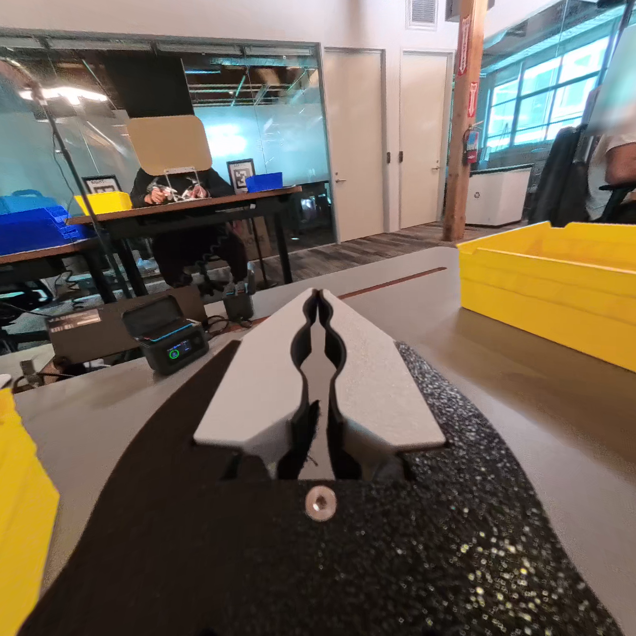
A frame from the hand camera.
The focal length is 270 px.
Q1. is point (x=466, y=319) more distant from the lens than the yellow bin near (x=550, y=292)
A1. yes

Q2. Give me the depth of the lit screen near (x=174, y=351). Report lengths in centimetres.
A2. 36.4

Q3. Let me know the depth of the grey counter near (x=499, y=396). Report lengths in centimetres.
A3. 26.5

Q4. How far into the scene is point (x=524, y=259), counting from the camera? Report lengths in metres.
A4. 0.317

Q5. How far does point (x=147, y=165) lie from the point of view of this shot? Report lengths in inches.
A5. 52.3

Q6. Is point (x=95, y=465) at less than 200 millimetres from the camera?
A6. no

